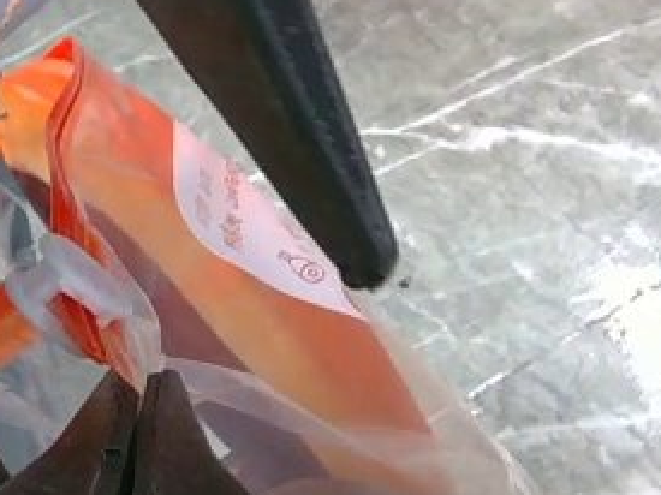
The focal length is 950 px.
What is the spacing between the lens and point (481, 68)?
0.487 meters

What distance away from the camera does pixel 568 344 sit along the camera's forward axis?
1.281 feet

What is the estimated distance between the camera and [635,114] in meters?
0.432

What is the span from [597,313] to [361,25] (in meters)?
0.233

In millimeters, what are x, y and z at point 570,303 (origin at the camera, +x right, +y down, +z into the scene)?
(95, 23, 399)

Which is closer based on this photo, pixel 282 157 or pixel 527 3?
pixel 282 157

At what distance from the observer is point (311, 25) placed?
0.108 metres

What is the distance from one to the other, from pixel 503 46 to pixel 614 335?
0.170m

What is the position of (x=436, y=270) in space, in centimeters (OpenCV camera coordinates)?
(4.6, 1.1, 43.8)

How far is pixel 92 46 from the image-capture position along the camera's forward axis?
26.80 inches

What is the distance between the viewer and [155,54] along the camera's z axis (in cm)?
63.5

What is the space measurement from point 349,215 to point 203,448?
0.034 metres

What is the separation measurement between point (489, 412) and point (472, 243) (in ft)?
0.266

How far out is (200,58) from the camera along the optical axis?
129 millimetres

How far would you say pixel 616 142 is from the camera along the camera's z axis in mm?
429

